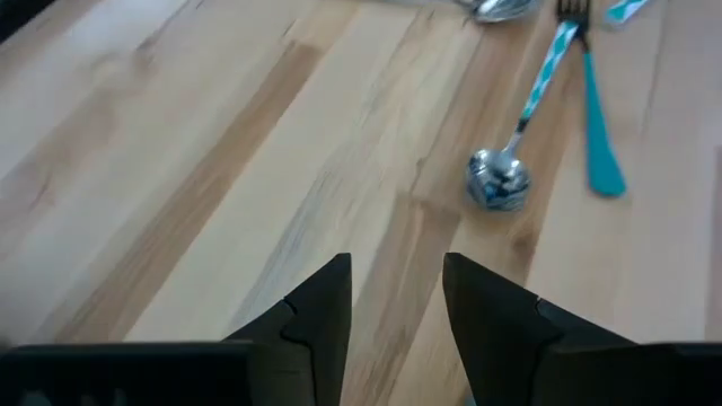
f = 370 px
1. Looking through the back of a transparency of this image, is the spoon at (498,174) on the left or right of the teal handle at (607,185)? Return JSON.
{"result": "right"}
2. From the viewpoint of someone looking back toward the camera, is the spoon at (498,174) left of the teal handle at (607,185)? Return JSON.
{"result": "no"}
